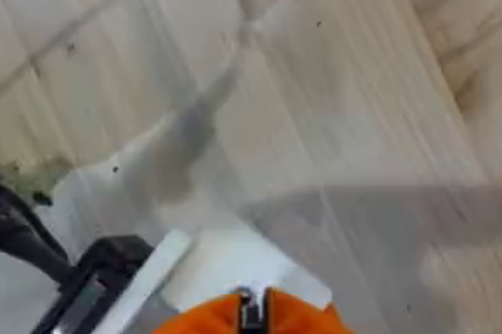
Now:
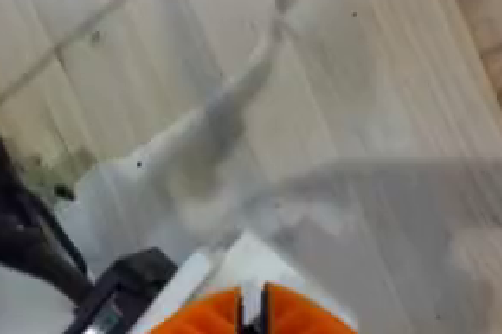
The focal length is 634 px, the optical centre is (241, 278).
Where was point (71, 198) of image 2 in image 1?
[49, 203]
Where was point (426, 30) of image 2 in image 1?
[386, 36]
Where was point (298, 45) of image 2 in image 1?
[266, 52]
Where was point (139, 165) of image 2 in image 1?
[115, 169]
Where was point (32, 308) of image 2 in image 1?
[17, 288]
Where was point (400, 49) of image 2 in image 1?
[363, 54]
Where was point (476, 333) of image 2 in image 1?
[445, 321]
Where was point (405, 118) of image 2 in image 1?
[370, 119]
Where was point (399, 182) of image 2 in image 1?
[366, 180]
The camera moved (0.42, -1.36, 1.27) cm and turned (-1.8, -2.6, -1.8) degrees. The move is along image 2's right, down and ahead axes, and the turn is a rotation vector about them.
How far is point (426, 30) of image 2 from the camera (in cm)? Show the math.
Same point in image 1: (386, 36)
Lens distortion: small
Corrected for the turn = (386, 36) rotated by (1.8, 2.6, 1.8) degrees = (427, 15)
Parallax in y = 15 - 30 = -15 px
Pixels from centre = 15 - 278 = -263 px
Depth = (focal length * move down - pixels from centre * move ahead) / parallax = (634 * (-1.36) - (-263) * 1.27) / (-15) = (-862.24 - (-334.01)) / (-15) = -528.23 / (-15) = 35.2 cm
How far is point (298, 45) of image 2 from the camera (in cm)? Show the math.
Same point in image 1: (266, 52)
Lens distortion: small
Corrected for the turn = (266, 52) rotated by (1.8, 2.6, 1.8) degrees = (303, 30)
Parallax in y = 30 - 45 = -15 px
Pixels from centre = 30 - 278 = -248 px
Depth = (focal length * move down - pixels from centre * move ahead) / parallax = (634 * (-1.36) - (-248) * 1.27) / (-15) = (-862.24 - (-314.96)) / (-15) = -547.28 / (-15) = 36.5 cm
